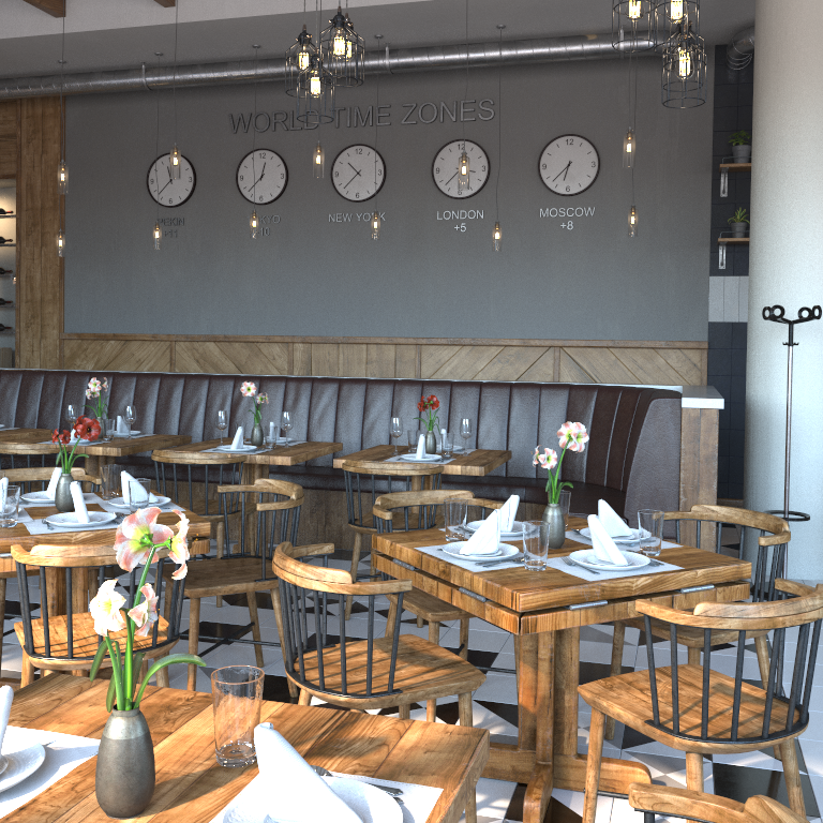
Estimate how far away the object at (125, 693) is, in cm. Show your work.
Edge pixels: (141, 508), (149, 803)
Actual size: about 39.9 cm
Size in pixels = sqrt((149 - 141)^2 + (803 - 508)^2) = 295 px
Focal length: about 950 px
Distance = focal length * actual size / size in pixels = 950 * 39.9 / 295 = 128.5 cm
